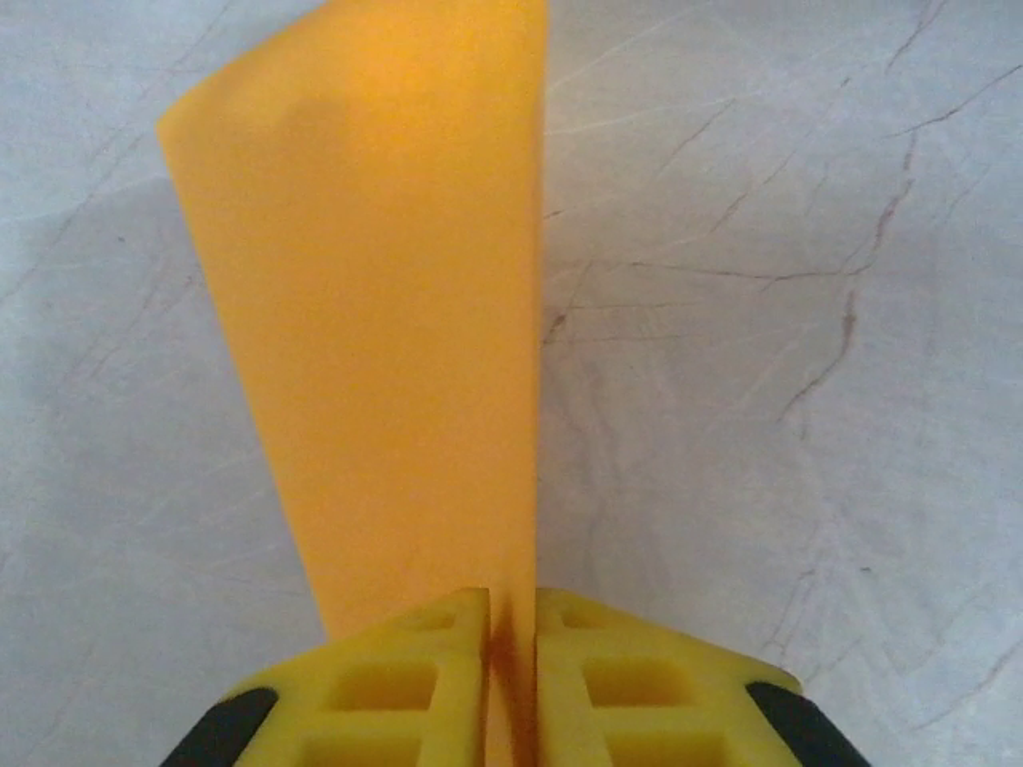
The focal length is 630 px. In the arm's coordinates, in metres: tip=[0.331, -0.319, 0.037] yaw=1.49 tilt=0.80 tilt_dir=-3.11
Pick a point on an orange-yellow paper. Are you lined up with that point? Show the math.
Orange-yellow paper: pixel (354, 163)
Spot straight below the gripper: (518, 620)
Error right in the image ≈ -0.033 m
Error up in the image ≈ 0.093 m
Image right, in the arm's axes = (cos(yaw), sin(yaw)) = (cos(1.49), sin(1.49)) = (0.081, 0.997)
Image up, in the arm's axes = (-sin(yaw), cos(yaw)) = (-0.997, 0.081)
Move = error right × image right + error up × image up = -0.033 × (0.081, 0.997) + 0.093 × (-0.997, 0.081) = (-0.095, -0.025) m
New position = tip + move = (0.331, -0.319) + (-0.095, -0.025) = (0.236, -0.344) m
Length of the move = √((-0.095)² + (-0.025)²) = 0.098 m
Lined up (within 0.02 m)? 0.098 ≥ 0.02, so no
